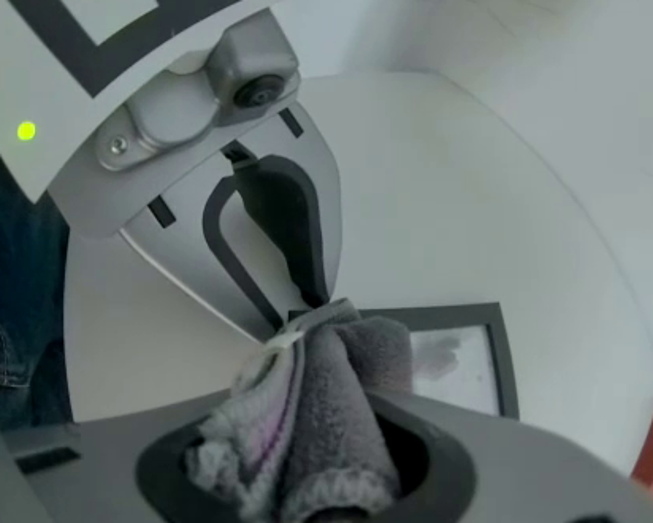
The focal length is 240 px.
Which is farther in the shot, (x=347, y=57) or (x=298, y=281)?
(x=347, y=57)

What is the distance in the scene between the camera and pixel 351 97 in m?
0.29

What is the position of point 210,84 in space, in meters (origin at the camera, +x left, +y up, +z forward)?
(0.035, 0.055, 0.059)

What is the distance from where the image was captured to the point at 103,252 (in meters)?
0.15

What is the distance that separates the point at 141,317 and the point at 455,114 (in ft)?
1.46

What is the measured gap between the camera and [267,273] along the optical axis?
165mm

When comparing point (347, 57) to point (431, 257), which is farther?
point (347, 57)

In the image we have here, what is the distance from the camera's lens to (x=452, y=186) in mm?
228

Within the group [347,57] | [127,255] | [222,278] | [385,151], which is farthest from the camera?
[347,57]

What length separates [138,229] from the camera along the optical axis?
65mm

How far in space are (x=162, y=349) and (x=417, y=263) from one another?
19.4cm

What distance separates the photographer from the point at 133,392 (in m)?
0.12

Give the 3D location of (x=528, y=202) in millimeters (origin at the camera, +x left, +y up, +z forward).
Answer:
(-242, 71, 238)

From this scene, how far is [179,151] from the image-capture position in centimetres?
6.6

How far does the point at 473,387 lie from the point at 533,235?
18.4 cm

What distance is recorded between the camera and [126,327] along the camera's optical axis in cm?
13.3

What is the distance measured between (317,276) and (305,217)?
3.6 cm
